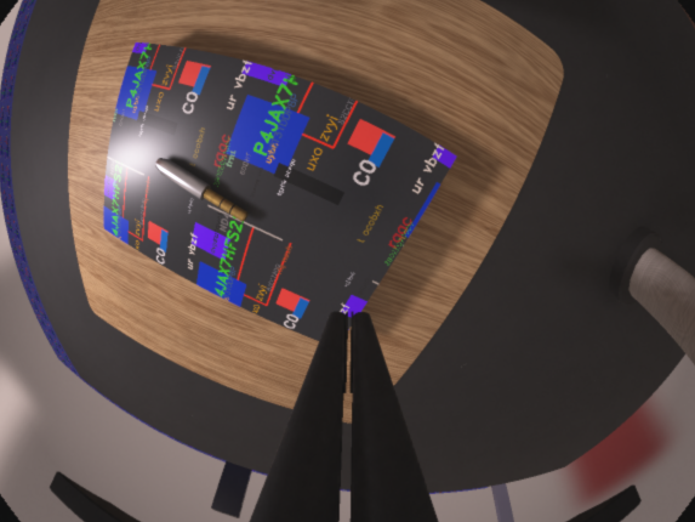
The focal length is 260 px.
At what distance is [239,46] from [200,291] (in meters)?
0.200

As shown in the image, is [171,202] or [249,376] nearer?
[171,202]

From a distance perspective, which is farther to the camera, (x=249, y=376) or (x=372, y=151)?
(x=249, y=376)

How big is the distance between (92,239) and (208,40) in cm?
24.2

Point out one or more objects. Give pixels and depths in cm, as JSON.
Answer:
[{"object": "book", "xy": [277, 166], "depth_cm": 13.0}, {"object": "plug", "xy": [198, 187], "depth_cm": 12.7}]

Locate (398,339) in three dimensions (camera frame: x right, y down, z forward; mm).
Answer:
(44, 68, 217)

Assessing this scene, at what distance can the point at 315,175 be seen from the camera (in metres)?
0.132

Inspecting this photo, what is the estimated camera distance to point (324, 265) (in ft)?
0.511

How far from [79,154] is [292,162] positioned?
254 mm

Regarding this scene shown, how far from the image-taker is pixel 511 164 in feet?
0.474

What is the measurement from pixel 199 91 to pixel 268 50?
51mm

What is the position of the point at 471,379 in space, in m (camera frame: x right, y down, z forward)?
(0.135, 0.130, 0.243)

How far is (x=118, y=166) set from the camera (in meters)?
0.130

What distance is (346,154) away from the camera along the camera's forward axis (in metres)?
0.126

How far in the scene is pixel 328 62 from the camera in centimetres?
12.5

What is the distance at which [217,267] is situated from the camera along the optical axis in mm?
162

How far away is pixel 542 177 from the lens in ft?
0.478

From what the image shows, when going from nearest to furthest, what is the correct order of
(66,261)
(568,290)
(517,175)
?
(517,175) → (568,290) → (66,261)
